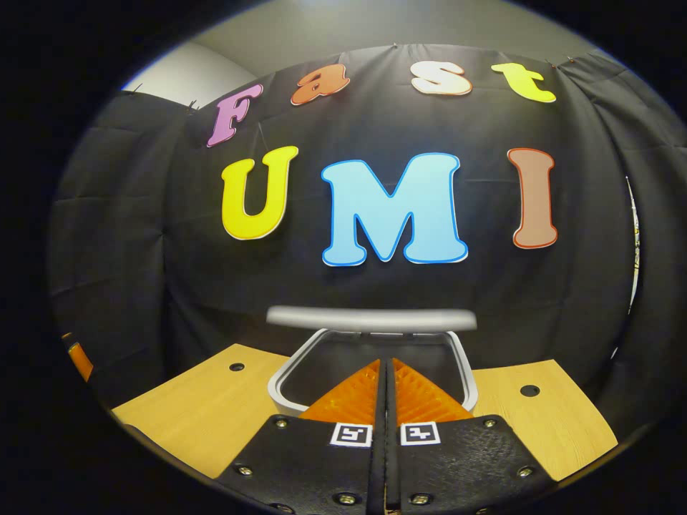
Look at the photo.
Question: What is the distance between the camera and the surface at [269, 290]?
Answer: The camera is 67.7 centimeters from the surface at [269, 290].

Question: Depth of the surface at [447, 229] from the viewer?
Answer: I'd estimate 47.0 centimeters.

Question: Between the surface at [262, 381] and the surface at [420, 200], which is nearer the lens?
Answer: The surface at [420, 200] is closer.

Question: Guess how far the surface at [274, 105] is from the lens.
Answer: I'd estimate 62.6 centimeters.

Question: Give the 3D distance separating the surface at [447, 229] and the surface at [577, 296].
Answer: ~45.7 centimeters

Question: Say the depth of the surface at [490, 266].
Answer: Roughly 47.0 centimeters from the viewpoint.

Question: Straight-line distance, the surface at [274, 105] to the surface at [262, 381]?
Answer: About 102.2 centimeters apart.

Question: Are the camera and the surface at [577, 296] separated by more than 20 centimeters? Return a boolean.
Answer: True

